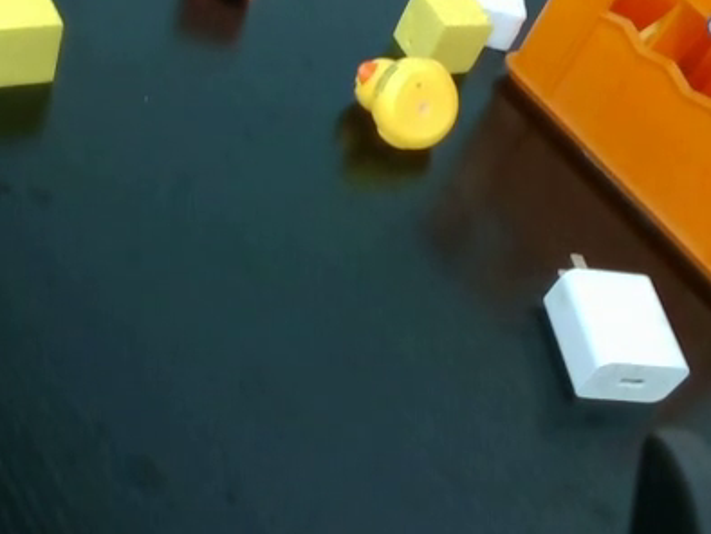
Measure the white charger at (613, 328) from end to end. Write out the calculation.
Physical span ≈ 6.2 cm
Opposite edges: (593, 269), (638, 401)
Span in the image = √((638 − 593)² + (401 − 269)²) = 139 px
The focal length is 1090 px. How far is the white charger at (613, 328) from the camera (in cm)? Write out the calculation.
Depth = focal length × physical span / span in the image = 1090 × 6.2 / 139 = 48.6 cm
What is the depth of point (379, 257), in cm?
51.0
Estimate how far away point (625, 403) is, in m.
0.50
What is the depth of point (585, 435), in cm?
48.1
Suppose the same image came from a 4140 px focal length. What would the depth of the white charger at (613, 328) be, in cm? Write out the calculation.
Depth = focal length × physical span / span in the image = 4140 × 6.2 / 139 = 184.7 cm
